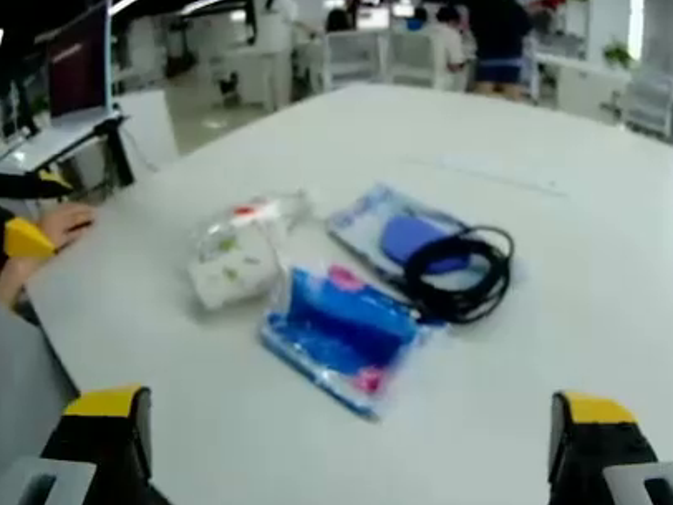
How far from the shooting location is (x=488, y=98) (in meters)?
0.930

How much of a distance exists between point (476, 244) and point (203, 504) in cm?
33.0

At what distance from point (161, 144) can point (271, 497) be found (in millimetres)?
2177

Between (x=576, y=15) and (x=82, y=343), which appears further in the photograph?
(x=576, y=15)

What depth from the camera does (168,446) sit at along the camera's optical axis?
214mm

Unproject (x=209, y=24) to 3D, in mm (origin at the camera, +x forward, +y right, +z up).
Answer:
(4125, -1877, 3320)

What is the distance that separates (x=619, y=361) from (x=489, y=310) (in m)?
0.138

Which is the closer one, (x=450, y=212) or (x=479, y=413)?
(x=479, y=413)

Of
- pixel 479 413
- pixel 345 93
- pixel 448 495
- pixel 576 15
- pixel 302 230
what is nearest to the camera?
pixel 448 495

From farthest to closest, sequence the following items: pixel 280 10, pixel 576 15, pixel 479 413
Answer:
1. pixel 576 15
2. pixel 280 10
3. pixel 479 413

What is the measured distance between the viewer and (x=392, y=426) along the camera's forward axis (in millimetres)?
225

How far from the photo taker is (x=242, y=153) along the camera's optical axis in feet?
2.199

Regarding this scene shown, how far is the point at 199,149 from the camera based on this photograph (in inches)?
28.32

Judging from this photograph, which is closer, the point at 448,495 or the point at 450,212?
the point at 448,495

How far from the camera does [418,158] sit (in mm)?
577

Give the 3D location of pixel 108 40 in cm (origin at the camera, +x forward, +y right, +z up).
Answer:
(46.9, -43.2, 39.2)

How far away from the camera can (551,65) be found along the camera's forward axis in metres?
2.280

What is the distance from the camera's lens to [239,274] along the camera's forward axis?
0.306 m

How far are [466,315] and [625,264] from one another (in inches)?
9.36

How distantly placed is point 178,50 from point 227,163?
5116 millimetres

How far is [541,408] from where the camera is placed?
0.704 ft

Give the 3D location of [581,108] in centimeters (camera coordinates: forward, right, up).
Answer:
(226.6, 205.8, 120.0)

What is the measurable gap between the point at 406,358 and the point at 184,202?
1.420 feet
